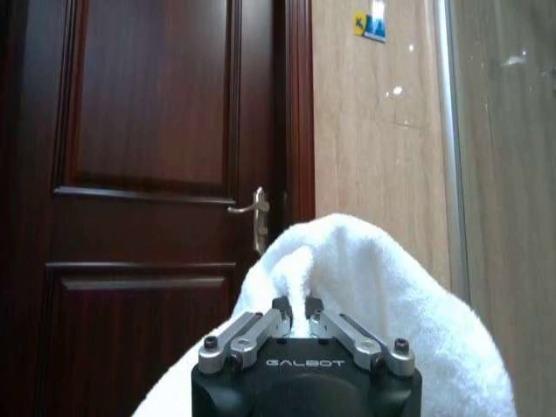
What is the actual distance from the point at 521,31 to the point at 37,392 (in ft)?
6.23

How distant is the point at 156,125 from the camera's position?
78.8 cm

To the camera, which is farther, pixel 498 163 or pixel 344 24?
pixel 498 163

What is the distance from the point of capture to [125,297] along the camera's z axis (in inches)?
28.40

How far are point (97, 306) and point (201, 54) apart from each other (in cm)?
58.5

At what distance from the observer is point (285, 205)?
805 millimetres

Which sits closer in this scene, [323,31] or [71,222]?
[71,222]

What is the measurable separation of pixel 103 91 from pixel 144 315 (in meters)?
0.45

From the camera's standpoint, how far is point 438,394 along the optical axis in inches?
6.51

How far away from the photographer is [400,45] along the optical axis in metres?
0.97

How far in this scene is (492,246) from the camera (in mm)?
1006

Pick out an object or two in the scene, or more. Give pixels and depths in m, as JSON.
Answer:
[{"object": "door", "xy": [148, 175], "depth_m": 0.768}]

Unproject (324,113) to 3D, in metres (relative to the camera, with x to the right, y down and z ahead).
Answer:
(0.137, -0.212, 0.847)

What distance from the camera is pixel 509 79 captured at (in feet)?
3.77

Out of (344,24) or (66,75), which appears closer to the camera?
(66,75)

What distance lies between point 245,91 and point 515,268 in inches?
42.59

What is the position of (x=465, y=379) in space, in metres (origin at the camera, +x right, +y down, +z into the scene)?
(0.108, 0.074, 0.161)

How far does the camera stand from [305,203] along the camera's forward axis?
0.77 meters
